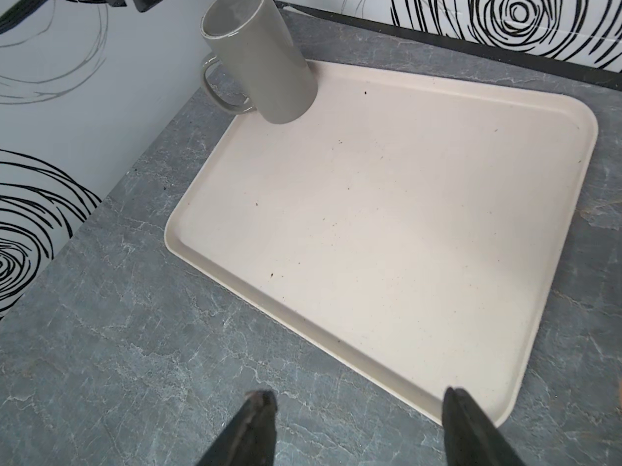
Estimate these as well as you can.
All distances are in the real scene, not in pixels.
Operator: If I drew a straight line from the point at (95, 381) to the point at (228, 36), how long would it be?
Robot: roughly 351 mm
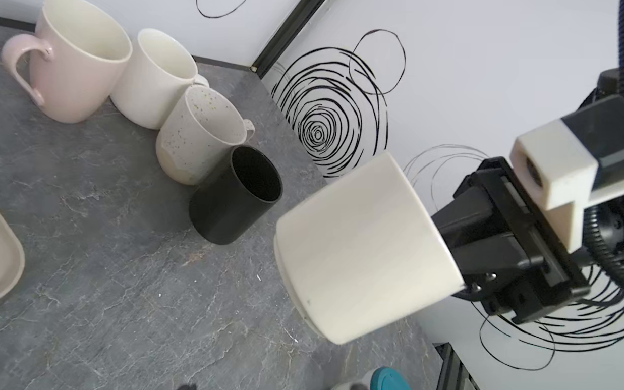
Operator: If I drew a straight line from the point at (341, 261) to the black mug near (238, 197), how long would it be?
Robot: roughly 225 mm
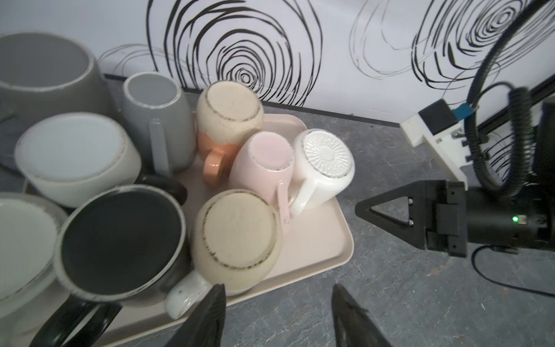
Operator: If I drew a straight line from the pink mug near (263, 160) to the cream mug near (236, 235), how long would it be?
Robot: roughly 77 mm
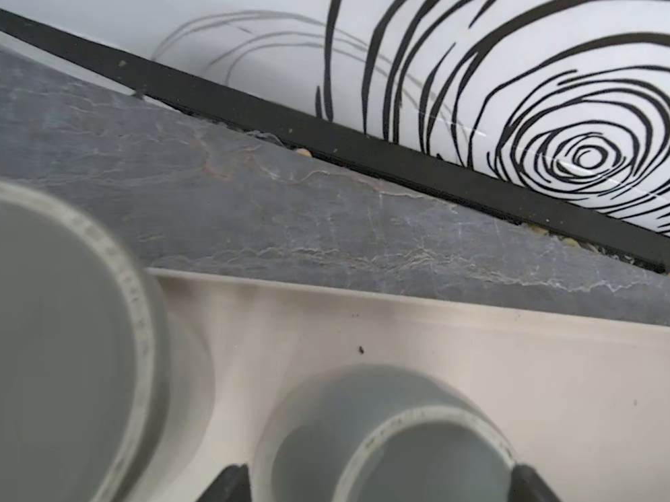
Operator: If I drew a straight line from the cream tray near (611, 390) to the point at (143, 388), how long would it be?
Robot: roughly 232 mm
